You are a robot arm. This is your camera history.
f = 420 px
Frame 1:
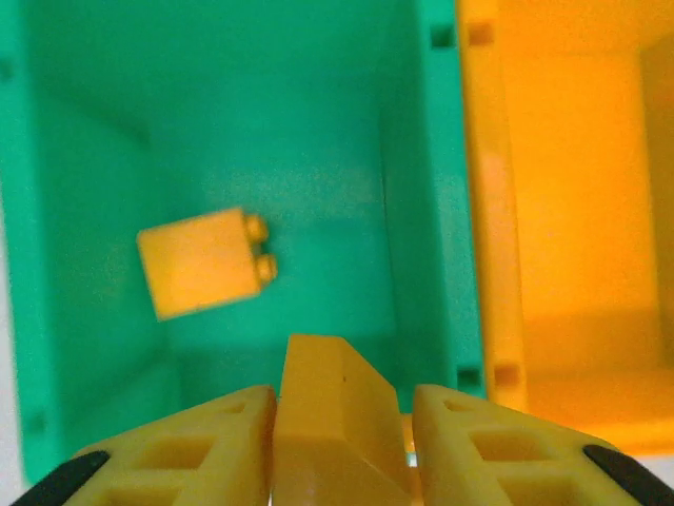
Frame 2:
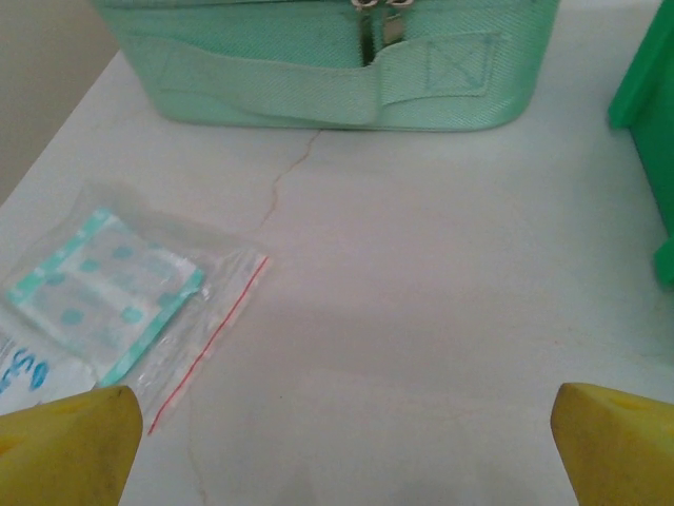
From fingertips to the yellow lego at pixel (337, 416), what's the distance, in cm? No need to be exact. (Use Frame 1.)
2
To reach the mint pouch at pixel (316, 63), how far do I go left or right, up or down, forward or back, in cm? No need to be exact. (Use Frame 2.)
1 left / 7 up / 15 forward
